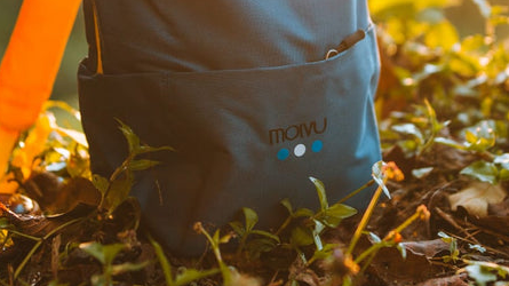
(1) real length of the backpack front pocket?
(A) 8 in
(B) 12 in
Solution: A
